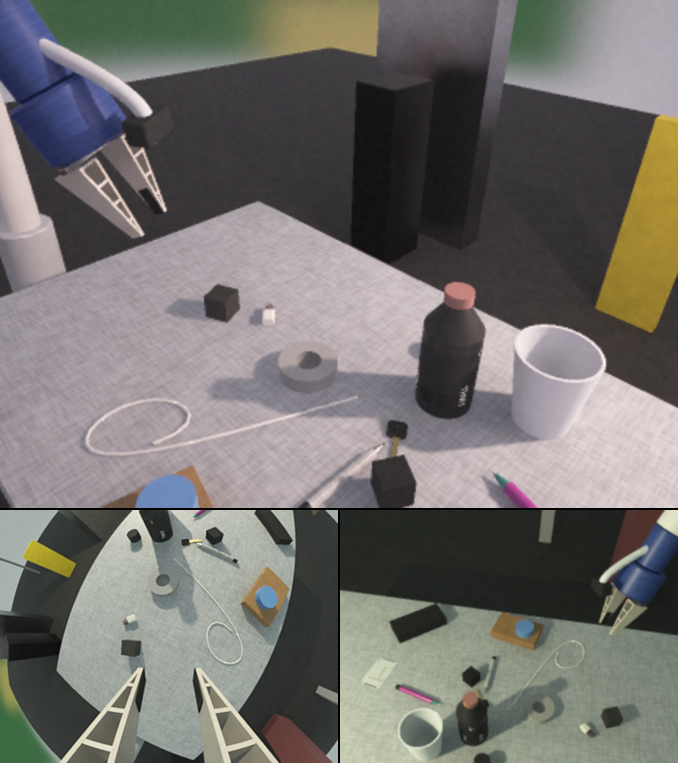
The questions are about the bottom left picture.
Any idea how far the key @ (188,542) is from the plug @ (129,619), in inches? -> About 9.8 inches, straight-line.
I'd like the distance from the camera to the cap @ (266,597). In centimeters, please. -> The camera is 21.6 centimeters from the cap @ (266,597).
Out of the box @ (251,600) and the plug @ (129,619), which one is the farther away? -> That's the plug.
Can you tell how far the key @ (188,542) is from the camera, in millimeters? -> About 283 millimeters.
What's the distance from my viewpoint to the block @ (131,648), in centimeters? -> About 27.6 centimeters from the camera.
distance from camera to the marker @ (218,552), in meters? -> Its depth is about 0.265 meters.
